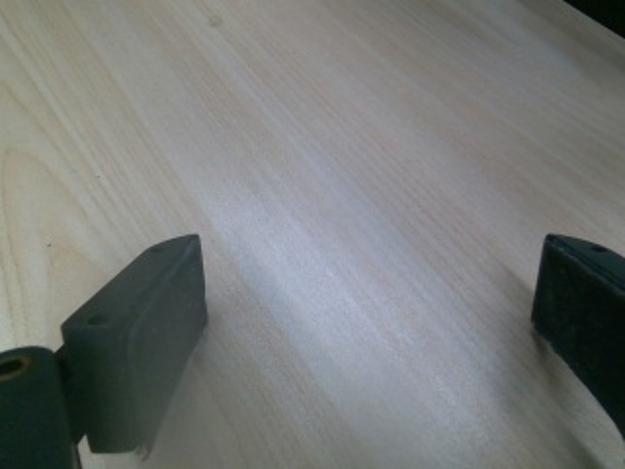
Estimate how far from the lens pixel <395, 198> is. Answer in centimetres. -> About 11.8 centimetres.
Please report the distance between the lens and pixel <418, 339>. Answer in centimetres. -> About 9.9 centimetres.
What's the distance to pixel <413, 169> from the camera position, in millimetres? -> About 123 millimetres.
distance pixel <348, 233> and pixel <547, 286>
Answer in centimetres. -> About 5.0 centimetres.
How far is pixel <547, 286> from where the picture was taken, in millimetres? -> About 84 millimetres.
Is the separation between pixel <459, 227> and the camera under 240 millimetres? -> Yes.
